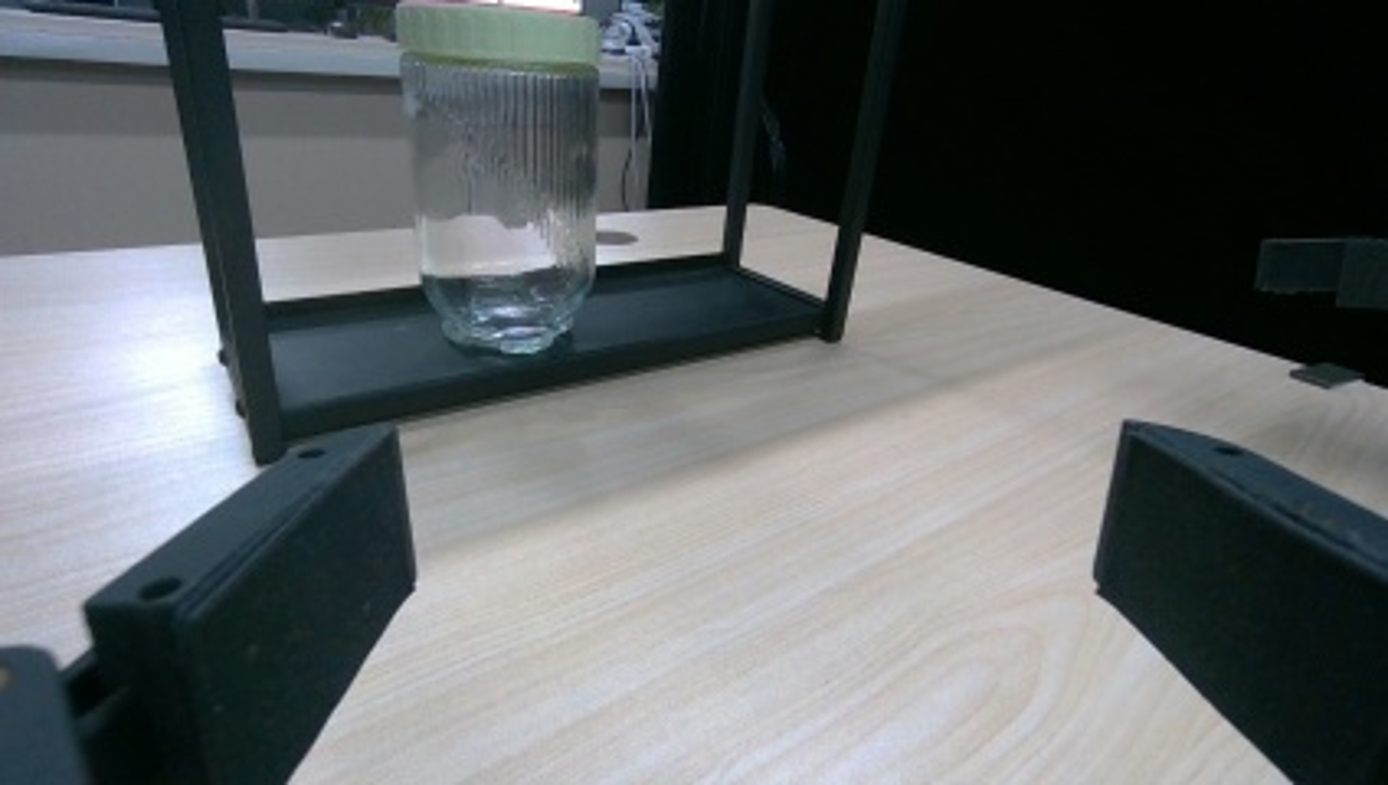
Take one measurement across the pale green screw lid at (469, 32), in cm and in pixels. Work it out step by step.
Physical size: about 7.3 cm
Edges: (396, 29), (596, 38)
Apparent size = sqrt((596 - 396)^2 + (38 - 29)^2) = 200 px
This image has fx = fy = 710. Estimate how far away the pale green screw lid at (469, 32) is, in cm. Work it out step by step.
Distance = focal length * physical size / apparent size = 710 * 7.3 / 200 = 25.9 cm
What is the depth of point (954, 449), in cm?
30.8
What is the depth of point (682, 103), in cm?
154.2
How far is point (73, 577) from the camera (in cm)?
19.7
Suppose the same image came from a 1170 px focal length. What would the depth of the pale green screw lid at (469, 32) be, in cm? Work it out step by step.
Distance = focal length * physical size / apparent size = 1170 * 7.3 / 200 = 42.7 cm
